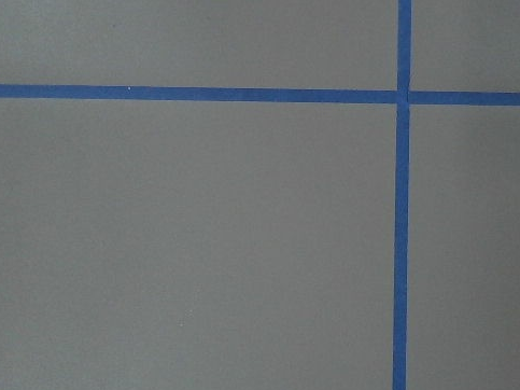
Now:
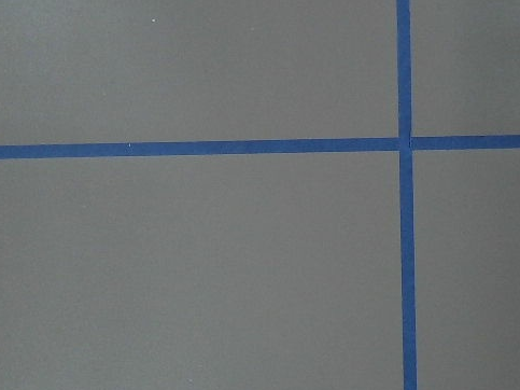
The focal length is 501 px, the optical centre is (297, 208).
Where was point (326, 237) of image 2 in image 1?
[322, 187]
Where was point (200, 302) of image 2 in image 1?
[194, 247]
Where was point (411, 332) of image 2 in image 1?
[403, 284]
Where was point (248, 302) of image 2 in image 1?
[241, 249]
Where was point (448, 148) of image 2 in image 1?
[445, 103]
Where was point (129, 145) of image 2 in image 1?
[129, 89]
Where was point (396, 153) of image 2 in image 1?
[394, 106]
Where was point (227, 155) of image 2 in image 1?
[226, 102]
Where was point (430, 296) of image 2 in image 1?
[422, 249]
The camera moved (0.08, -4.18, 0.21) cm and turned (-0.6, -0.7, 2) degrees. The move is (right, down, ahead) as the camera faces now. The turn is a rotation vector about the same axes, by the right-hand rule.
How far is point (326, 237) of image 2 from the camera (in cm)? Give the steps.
In image 1: (322, 187)
Lens distortion: small
With the camera's turn undone = (322, 187) rotated by (0.6, 0.7, -2) degrees = (327, 181)
Shift in y = 181 - 237 = -56 px
Pixels from centre = 181 - 208 = -27 px
Depth = (focal length * move down - pixels from centre * move ahead) / shift = (501 * (-4.18) - (-27) * 0.21) / (-56) = (-2094.18 - (-5.67)) / (-56) = -2088.51 / (-56) = 37.3 cm
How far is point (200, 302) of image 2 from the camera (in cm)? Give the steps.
In image 1: (194, 247)
Lens distortion: small
With the camera's turn undone = (194, 247) rotated by (0.6, 0.7, -2) degrees = (202, 245)
Shift in y = 245 - 302 = -57 px
Pixels from centre = 245 - 208 = 37 px
Depth = (focal length * move down - pixels from centre * move ahead) / shift = (501 * (-4.18) - 37 * 0.21) / (-57) = (-2094.18 - 7.77) / (-57) = -2101.95 / (-57) = 36.9 cm
